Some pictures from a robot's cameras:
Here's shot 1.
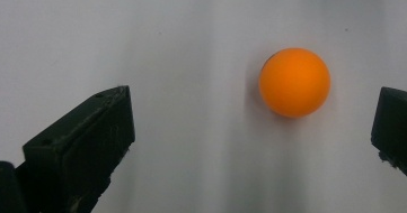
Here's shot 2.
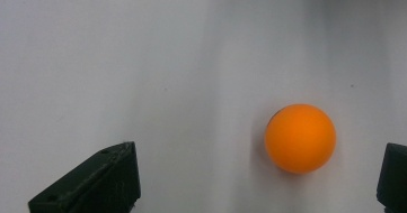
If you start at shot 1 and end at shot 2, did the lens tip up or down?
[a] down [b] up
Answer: [b]
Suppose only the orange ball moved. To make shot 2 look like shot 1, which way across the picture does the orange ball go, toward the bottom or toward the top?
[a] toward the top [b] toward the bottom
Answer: [a]
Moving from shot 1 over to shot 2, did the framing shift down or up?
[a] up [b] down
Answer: [a]
